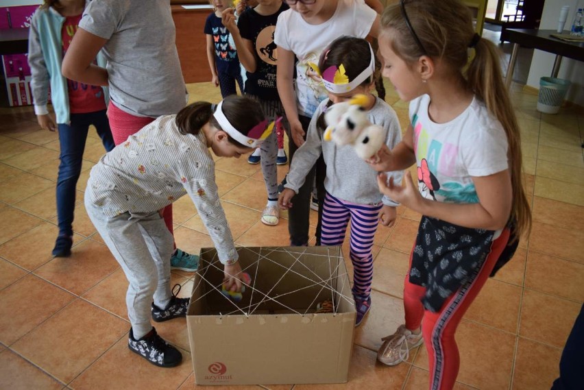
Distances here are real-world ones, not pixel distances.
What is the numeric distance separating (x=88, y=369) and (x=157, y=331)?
0.83ft

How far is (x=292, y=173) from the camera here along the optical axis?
5.14 ft

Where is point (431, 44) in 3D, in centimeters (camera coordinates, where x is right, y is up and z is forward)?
(28, 30, 91)

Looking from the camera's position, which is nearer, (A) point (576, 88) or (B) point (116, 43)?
(B) point (116, 43)

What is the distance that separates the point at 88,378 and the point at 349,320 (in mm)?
891

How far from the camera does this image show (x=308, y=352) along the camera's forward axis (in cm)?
135

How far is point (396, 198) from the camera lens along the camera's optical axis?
103cm

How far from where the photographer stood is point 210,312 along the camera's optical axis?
5.36 ft

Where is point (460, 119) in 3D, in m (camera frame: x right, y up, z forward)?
(0.36, 0.16, 0.96)

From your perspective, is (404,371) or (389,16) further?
(404,371)

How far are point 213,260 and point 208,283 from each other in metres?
0.13

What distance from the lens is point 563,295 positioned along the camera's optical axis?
1.87 m

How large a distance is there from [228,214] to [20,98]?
2588 mm

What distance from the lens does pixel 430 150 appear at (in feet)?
3.41

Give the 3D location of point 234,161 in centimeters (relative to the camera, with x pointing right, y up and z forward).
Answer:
(-38, 22, 298)

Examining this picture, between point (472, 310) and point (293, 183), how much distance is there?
889mm

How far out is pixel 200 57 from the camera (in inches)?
176

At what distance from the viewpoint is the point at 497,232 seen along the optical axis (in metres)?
1.04

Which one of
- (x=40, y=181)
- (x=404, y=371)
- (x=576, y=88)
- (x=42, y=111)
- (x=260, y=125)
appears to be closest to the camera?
(x=260, y=125)

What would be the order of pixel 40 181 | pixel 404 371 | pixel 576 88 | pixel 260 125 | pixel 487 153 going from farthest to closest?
pixel 576 88, pixel 40 181, pixel 404 371, pixel 260 125, pixel 487 153

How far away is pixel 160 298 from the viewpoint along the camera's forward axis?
1.69 metres

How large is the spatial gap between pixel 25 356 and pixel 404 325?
51.4 inches

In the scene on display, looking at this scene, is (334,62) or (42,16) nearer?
(334,62)
